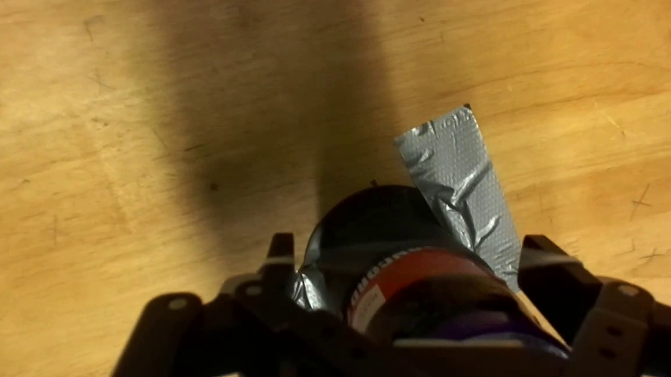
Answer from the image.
Estimate the true distance between the bottle at (419, 272) and point (161, 365).
A. 18.7 cm B. 6.4 cm C. 11.0 cm D. 3.8 cm
C. 11.0 cm
Is the elastic at (548, 257) nearer the camera than the bottle at (419, 272) is?
A. No B. Yes
B. Yes
Tell me the distance from the viewpoint to point (218, 102).
A. 46.2 cm B. 11.3 cm C. 5.6 cm D. 22.9 cm
D. 22.9 cm
I'd like the distance from the camera to point (161, 365).
A. 4.0 cm B. 17.9 cm C. 8.4 cm D. 38.1 cm
C. 8.4 cm
which is deeper point (93, 315) or point (426, 265)
A. point (426, 265) B. point (93, 315)
B. point (93, 315)
What distance is point (223, 73) from the camera at?
A. 12.7 cm B. 40.0 cm C. 70.9 cm D. 22.5 cm
D. 22.5 cm
Can you tell how far point (382, 28) is from the camera?
A. 22.9 cm B. 42.4 cm
A. 22.9 cm
